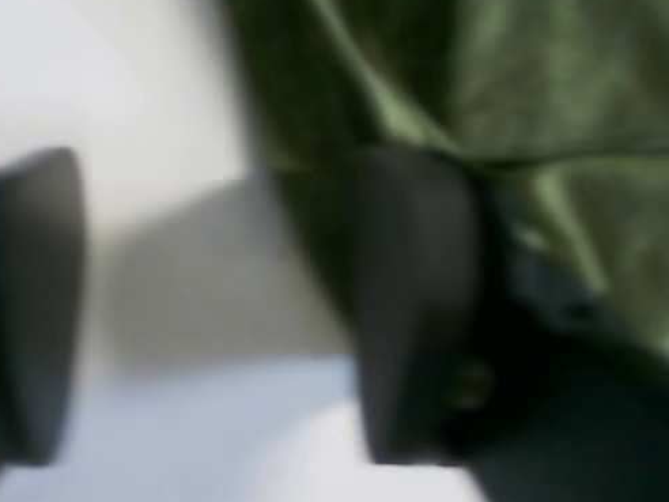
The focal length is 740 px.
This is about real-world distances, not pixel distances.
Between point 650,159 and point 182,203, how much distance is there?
0.278ft

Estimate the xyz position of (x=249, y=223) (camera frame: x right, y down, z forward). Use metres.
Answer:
(-0.015, -0.005, 0.128)

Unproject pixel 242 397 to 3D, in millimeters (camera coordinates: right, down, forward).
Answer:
(-16, 25, 127)

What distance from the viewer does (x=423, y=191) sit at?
0.091 metres

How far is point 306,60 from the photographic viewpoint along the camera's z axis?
12.9 cm

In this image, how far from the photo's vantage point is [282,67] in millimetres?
129

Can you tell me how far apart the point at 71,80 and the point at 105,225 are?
25mm

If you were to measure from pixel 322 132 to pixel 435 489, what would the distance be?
66 mm

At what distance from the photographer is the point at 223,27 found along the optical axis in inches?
5.03

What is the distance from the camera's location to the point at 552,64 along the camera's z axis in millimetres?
132

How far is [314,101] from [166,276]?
0.131ft

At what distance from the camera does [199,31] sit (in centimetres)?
12.7

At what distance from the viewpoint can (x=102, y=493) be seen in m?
0.122

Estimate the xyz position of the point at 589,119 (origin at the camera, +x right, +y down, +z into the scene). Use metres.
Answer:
(0.044, -0.023, 0.137)

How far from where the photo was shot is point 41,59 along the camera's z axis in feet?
0.392

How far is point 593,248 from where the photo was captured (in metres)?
0.144

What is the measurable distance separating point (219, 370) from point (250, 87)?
0.050 m
